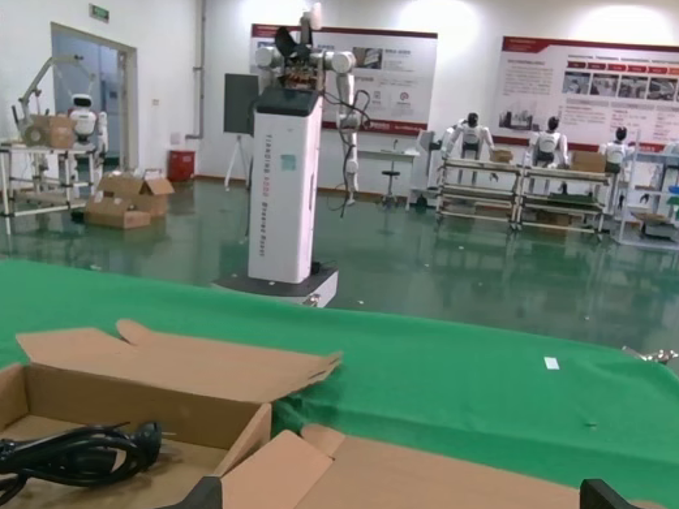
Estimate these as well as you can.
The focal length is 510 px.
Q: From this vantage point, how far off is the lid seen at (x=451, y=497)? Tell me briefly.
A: That's 0.40 m.
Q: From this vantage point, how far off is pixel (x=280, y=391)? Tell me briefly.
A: That's 0.49 m.
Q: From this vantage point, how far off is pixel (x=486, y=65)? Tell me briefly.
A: That's 6.23 m.
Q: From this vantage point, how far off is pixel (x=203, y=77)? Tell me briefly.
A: That's 7.08 m.
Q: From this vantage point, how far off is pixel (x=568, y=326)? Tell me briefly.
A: That's 3.07 m.
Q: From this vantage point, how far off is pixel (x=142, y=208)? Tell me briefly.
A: That's 5.08 m.
